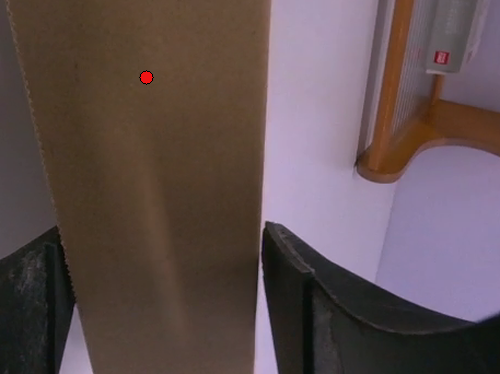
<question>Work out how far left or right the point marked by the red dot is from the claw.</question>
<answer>left: 4 mm</answer>
